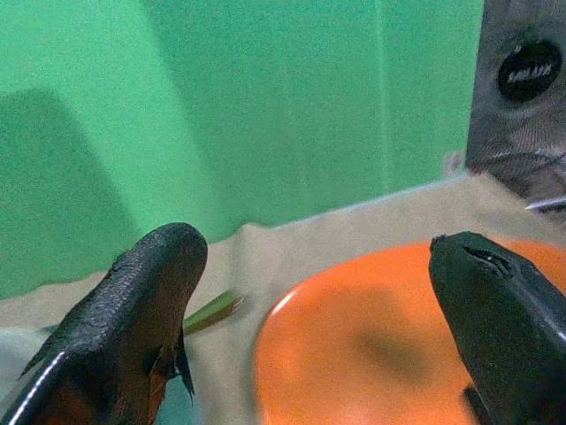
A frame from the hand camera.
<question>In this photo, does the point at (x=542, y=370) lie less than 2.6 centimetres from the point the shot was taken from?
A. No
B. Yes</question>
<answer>A. No</answer>
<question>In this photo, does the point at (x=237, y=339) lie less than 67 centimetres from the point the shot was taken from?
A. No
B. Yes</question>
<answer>B. Yes</answer>
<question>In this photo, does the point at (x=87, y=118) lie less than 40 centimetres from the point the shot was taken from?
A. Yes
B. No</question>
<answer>A. Yes</answer>
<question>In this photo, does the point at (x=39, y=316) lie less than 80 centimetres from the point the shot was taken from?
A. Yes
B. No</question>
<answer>A. Yes</answer>
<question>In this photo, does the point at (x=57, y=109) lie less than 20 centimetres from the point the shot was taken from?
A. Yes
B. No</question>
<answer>B. No</answer>
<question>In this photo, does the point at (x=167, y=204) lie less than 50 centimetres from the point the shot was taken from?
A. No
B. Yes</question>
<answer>B. Yes</answer>
